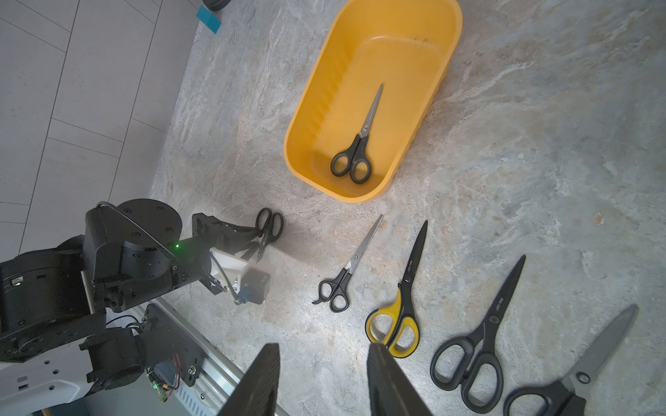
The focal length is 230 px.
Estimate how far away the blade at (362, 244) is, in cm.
33.7
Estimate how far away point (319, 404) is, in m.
0.360
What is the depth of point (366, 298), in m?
0.343
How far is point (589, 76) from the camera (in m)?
0.256
